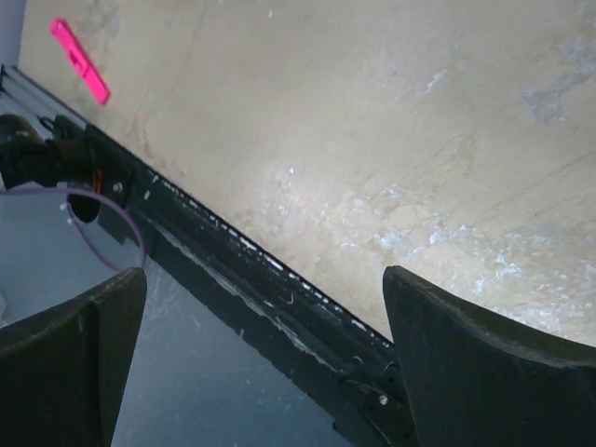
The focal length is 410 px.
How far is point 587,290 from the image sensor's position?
1.070 ft

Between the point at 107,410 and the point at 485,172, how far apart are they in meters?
0.333

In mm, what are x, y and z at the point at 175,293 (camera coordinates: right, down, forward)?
(-168, 96, 541)

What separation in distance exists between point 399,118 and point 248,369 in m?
0.337

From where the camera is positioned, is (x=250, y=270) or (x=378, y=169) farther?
(x=250, y=270)

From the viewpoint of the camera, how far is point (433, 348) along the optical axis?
10.7cm

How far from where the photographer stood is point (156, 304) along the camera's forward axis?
56.3cm

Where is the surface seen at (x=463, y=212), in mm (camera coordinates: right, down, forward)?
(143, -9, 362)

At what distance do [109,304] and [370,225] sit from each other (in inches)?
12.58

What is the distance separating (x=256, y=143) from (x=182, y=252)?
0.179 m

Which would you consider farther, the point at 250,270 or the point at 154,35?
the point at 154,35

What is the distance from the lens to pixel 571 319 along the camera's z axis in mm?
333

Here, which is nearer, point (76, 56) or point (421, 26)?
point (421, 26)

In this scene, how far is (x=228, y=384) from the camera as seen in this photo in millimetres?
515

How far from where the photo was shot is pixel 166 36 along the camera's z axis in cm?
50.0

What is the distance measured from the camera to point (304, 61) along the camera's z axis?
0.415 meters

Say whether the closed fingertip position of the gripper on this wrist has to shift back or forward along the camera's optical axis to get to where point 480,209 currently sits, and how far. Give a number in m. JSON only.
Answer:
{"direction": "forward", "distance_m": 0.206}

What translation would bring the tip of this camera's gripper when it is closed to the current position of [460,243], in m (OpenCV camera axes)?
(0.155, 0.000, 0.218)

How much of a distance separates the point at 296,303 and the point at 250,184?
0.145 meters

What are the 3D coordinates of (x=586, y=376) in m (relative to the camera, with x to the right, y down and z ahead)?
(0.039, 0.021, 0.057)

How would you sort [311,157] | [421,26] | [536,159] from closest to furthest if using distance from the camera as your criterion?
[536,159]
[421,26]
[311,157]

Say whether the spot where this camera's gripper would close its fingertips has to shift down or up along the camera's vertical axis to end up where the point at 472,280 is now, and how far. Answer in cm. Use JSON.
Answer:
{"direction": "down", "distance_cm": 3.3}

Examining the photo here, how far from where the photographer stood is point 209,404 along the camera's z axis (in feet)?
1.764

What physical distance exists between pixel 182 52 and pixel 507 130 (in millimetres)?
373

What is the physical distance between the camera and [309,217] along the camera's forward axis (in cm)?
43.6

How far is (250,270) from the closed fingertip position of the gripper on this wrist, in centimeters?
33.5

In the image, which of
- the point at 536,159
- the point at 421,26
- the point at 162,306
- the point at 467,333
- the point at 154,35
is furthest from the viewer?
the point at 162,306
